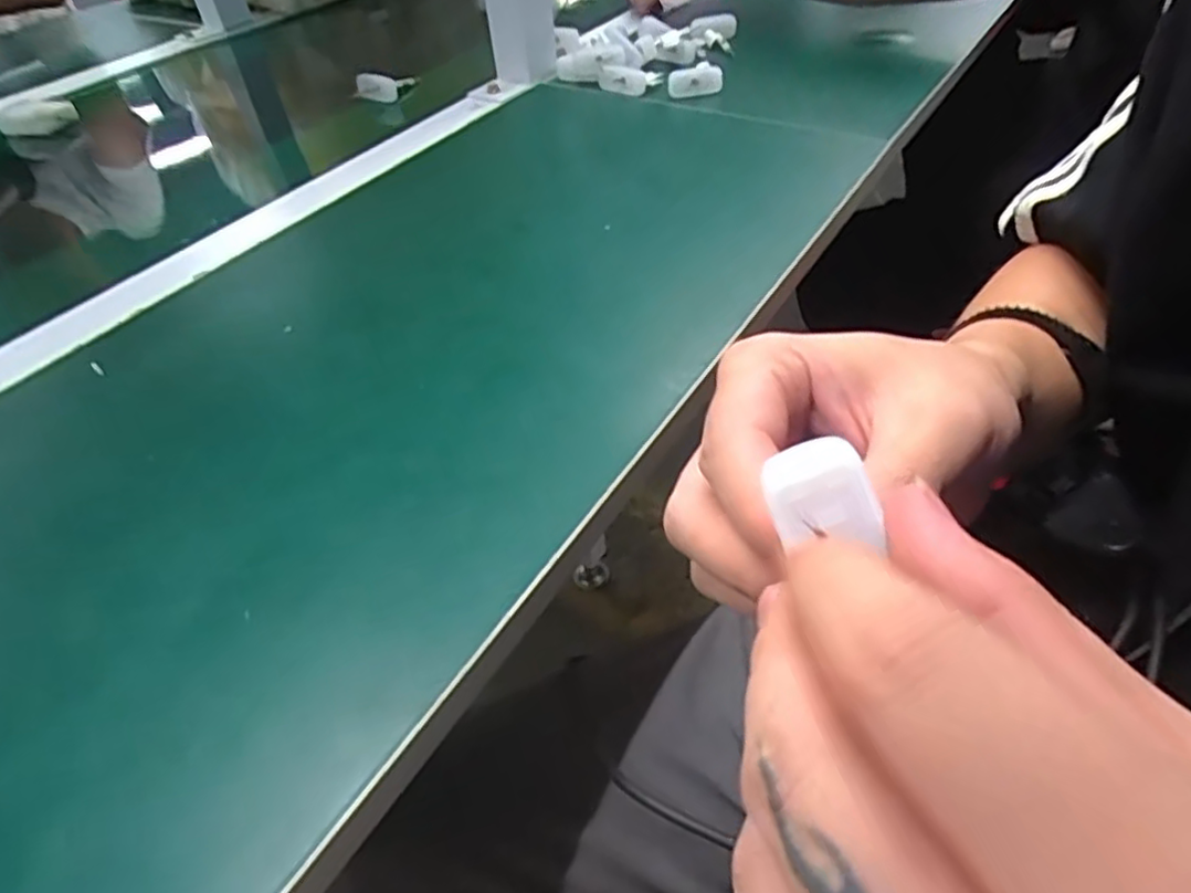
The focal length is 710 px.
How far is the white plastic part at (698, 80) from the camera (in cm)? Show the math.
Endpoints: (667, 84), (723, 75)
Physical size ≈ 4.6 cm
Size in the image = √((723 − 667)² + (84 − 75)²) = 57 px
Distance from the camera = focal length × physical size / size in the image = 710 × 4.6 / 57 = 57.3 cm
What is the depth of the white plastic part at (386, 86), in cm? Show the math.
Endpoints: (355, 78), (415, 85)
Physical size ≈ 5.5 cm
Size in the image = √((415 − 355)² + (85 − 78)²) = 60 px
Distance from the camera = focal length × physical size / size in the image = 710 × 5.5 / 60 = 65.1 cm
